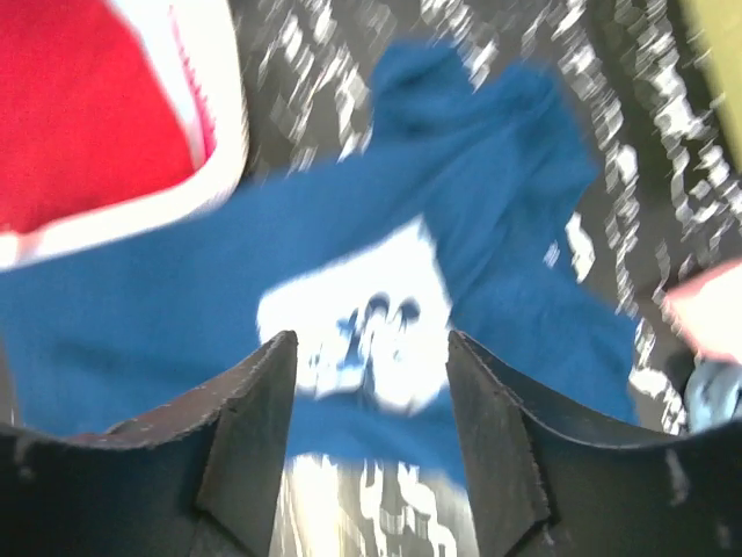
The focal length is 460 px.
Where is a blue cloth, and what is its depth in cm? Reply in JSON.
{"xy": [467, 176], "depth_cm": 38.3}
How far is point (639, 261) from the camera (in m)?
0.39
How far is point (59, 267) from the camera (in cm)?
45.4
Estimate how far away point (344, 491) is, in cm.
41.0
